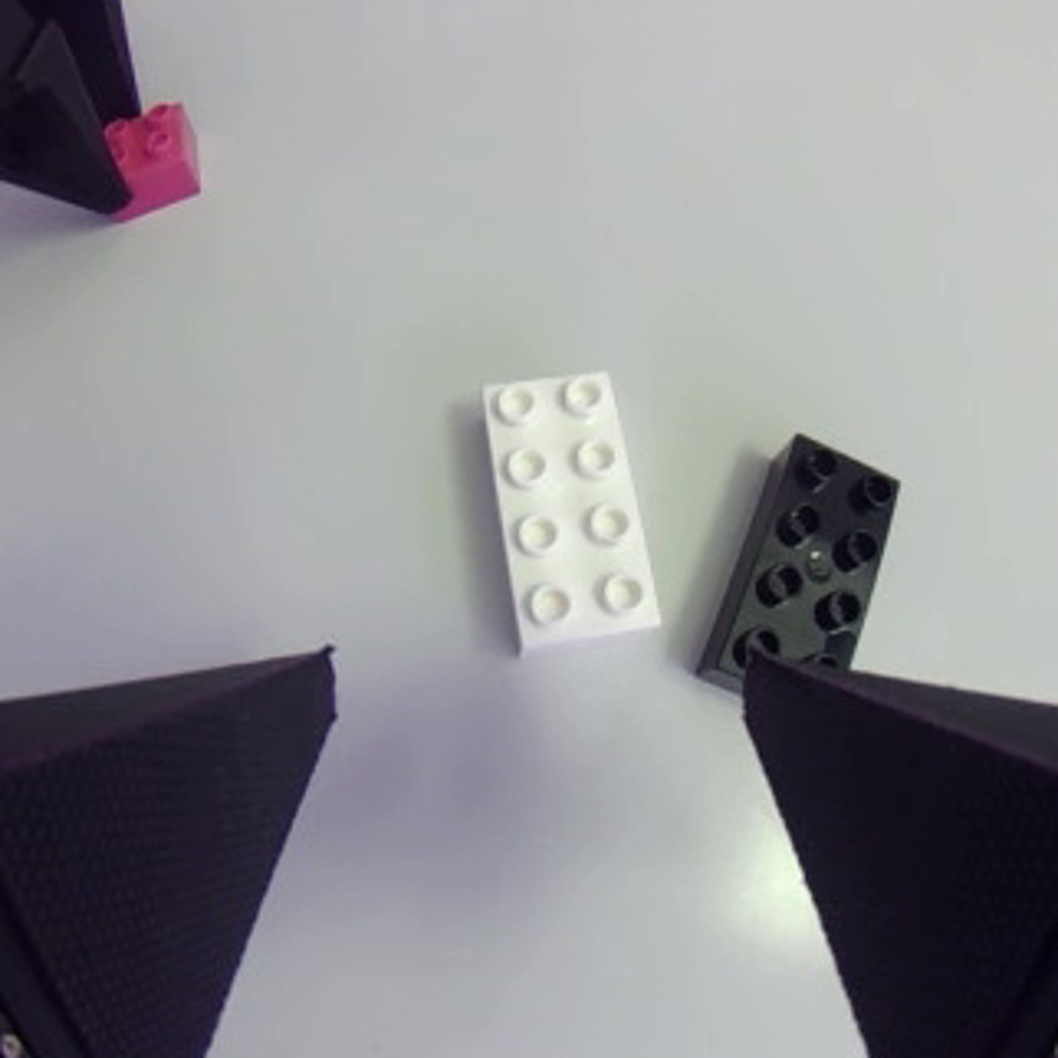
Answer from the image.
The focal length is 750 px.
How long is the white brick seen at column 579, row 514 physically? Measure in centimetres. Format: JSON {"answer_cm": 6.2}
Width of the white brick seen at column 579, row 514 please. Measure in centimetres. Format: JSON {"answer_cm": 3.0}
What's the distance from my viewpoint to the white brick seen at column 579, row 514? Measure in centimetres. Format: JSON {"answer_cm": 16.8}
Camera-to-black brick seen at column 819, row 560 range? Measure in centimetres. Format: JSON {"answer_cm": 16.7}
